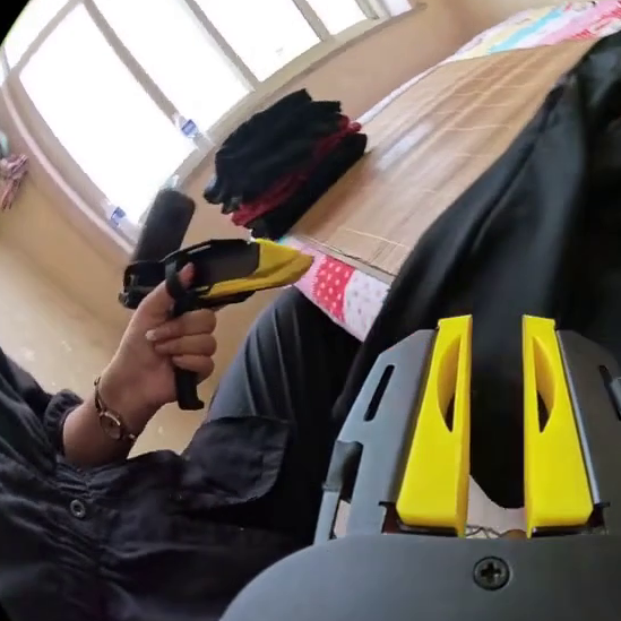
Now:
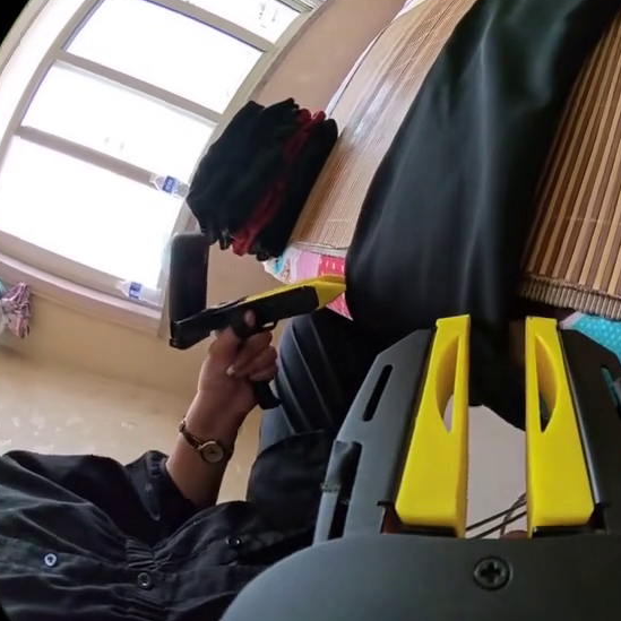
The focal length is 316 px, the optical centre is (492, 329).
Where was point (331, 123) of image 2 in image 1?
[363, 138]
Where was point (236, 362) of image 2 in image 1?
moved
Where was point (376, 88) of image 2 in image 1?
[413, 123]
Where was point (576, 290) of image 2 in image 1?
hidden
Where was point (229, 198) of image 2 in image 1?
[252, 169]
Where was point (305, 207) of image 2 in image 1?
[316, 206]
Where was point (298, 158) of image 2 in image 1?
[324, 159]
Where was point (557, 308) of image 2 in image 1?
hidden
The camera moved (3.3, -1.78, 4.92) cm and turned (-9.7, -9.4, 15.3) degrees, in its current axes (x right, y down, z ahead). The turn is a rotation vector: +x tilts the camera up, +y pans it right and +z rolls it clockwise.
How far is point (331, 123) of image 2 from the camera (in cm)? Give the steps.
Same point in image 1: (363, 138)
Lens distortion: too large to triangulate
Depth by eye ≈ 57.1 cm
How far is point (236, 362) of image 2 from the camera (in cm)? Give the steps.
Same point in image 1: it moved, so can't triangulate
Depth by eye ≈ 25.6 cm
